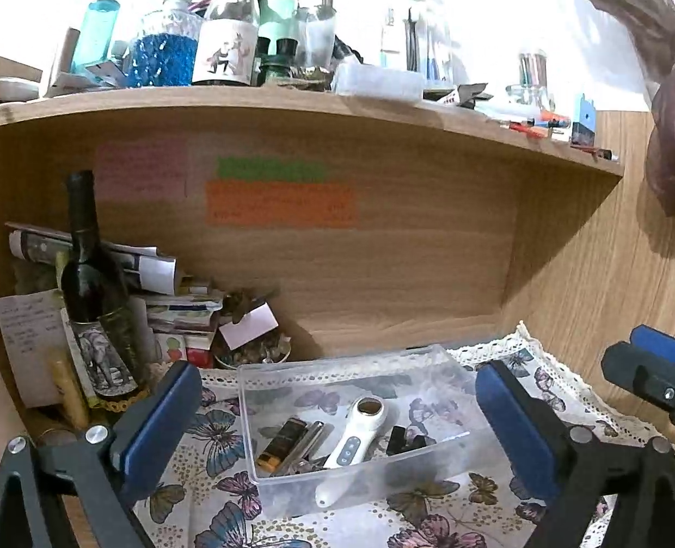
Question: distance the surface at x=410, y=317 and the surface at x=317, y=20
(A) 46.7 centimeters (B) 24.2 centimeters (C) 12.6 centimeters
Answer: (A) 46.7 centimeters

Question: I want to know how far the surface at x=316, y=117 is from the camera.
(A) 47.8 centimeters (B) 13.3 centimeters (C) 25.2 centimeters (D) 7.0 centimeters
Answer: (C) 25.2 centimeters

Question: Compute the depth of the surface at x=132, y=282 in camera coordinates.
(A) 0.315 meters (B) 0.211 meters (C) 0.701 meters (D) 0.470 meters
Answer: (A) 0.315 meters

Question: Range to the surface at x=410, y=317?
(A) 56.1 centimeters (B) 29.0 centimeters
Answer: (A) 56.1 centimeters

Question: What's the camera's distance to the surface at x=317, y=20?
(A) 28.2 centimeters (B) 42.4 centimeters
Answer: (A) 28.2 centimeters

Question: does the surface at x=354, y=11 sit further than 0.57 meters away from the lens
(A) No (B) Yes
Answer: (A) No

